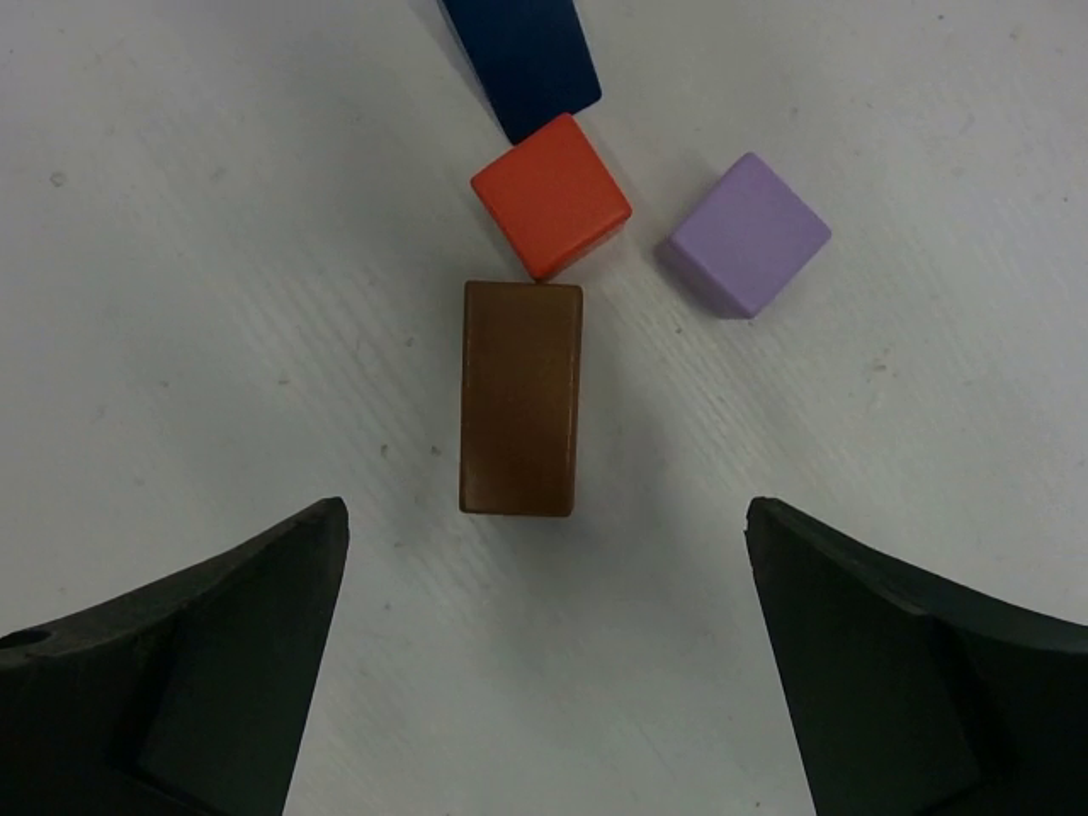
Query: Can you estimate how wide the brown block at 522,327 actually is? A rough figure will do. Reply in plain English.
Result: About 28mm, judging by the image.
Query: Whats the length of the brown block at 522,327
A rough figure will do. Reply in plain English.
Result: I'd guess 57mm.
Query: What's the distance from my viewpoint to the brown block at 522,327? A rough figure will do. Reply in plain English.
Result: Close to 162mm.
